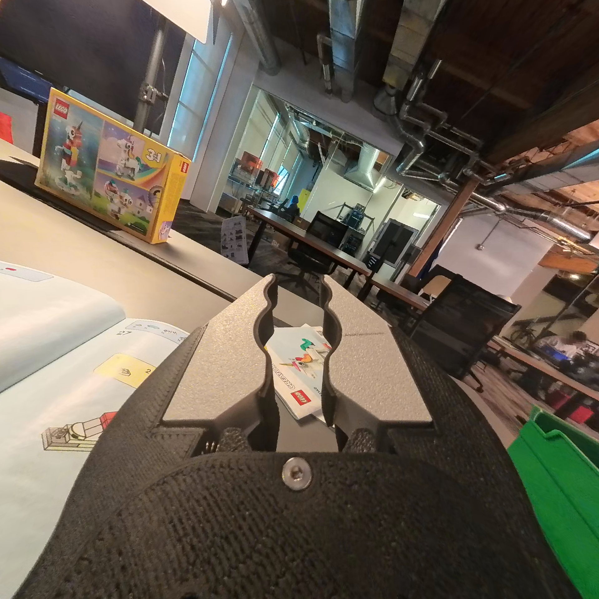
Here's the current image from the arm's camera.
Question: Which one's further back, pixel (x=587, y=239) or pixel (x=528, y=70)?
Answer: Pixel (x=587, y=239).

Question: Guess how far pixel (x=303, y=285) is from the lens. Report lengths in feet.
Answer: 10.3 feet.

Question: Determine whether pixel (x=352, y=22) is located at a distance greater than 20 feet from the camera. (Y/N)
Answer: N.

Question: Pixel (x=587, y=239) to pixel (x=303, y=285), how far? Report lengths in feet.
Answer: 17.6 feet.

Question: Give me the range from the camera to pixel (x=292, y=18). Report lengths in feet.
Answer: 12.0 feet.

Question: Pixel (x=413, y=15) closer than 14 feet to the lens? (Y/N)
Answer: Y.

